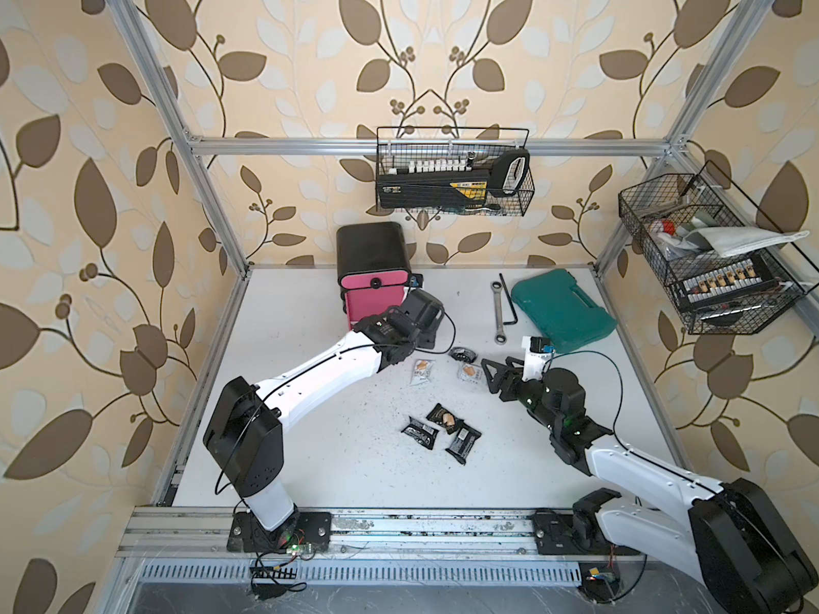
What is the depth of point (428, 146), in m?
0.92
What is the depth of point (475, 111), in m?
0.88
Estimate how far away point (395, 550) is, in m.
0.74
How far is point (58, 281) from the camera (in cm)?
61.4
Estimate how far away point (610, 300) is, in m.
1.20
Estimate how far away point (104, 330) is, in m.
0.71
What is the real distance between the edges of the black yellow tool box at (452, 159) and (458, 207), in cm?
10.9
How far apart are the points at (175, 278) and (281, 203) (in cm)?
35.0
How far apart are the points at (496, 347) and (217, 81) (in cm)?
93.7
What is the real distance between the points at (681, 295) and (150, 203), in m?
1.12
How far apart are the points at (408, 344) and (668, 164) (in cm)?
82.9
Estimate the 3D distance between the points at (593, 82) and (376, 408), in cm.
89.8
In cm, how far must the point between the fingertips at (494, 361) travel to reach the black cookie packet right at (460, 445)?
20.6
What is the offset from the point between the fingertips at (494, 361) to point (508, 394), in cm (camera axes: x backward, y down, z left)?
9.6, 5.2, -0.3
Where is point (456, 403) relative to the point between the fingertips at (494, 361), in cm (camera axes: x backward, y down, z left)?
-8.2, 11.8, 7.2
